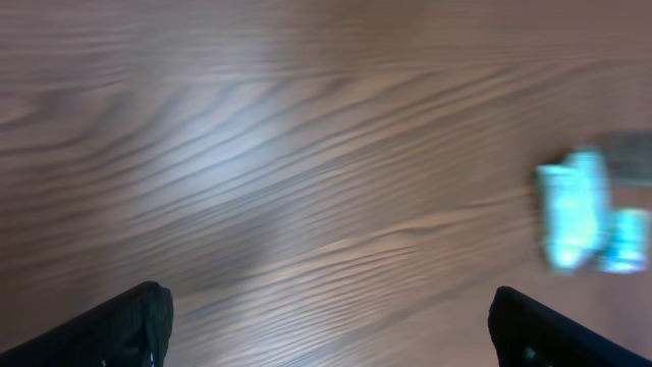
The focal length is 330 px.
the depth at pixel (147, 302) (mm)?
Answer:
87
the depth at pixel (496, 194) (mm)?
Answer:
324
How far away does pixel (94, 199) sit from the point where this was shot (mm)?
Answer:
177
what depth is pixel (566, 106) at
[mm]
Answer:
371
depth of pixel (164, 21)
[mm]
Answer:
189
